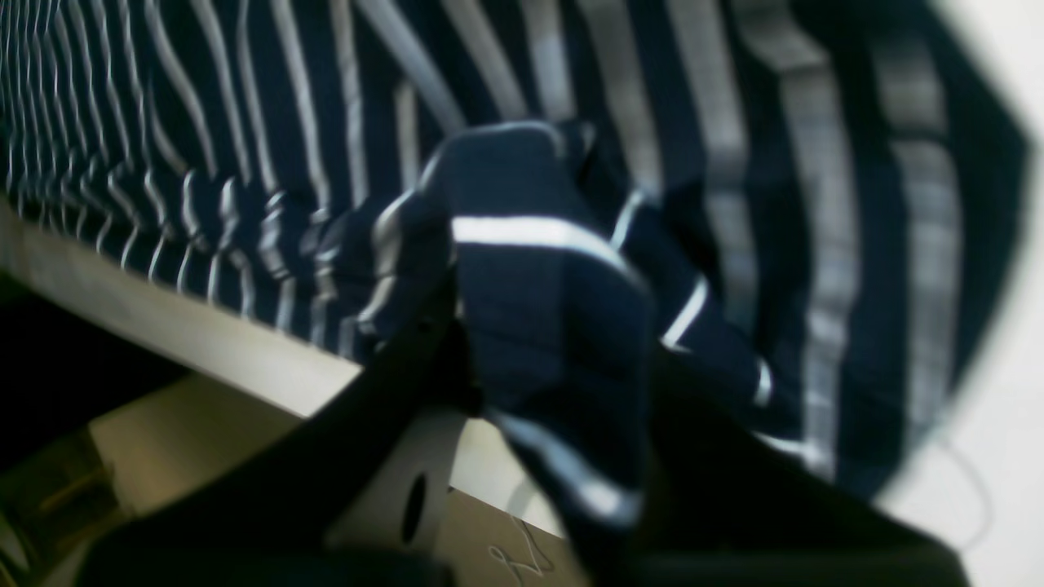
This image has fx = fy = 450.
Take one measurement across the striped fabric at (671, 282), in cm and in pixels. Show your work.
Physical size ≈ 42.6 cm
Opposite edges: (152, 282), (1001, 282)
Size in pixels = 1001 − 152 = 849 px
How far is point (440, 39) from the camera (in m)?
0.163
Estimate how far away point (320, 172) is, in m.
0.210
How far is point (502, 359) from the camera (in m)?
0.090
